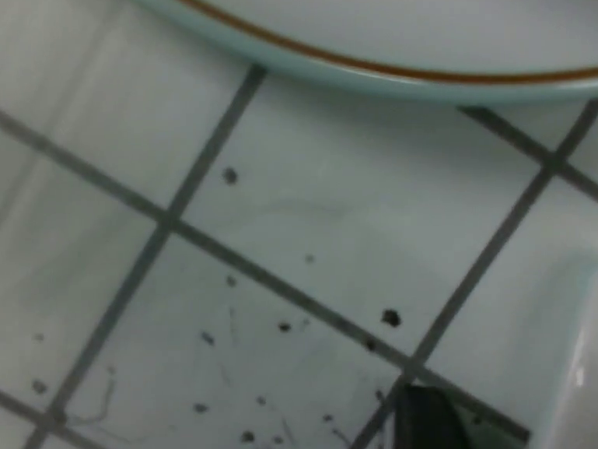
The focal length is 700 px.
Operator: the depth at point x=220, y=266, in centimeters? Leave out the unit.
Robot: 11.8
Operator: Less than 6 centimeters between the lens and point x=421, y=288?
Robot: no
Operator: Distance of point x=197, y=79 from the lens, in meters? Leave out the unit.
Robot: 0.112
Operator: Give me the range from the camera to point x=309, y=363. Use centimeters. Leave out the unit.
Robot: 12.3
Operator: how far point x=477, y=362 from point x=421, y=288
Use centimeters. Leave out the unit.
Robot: 1.7
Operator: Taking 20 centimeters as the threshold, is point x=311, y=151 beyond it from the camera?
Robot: no
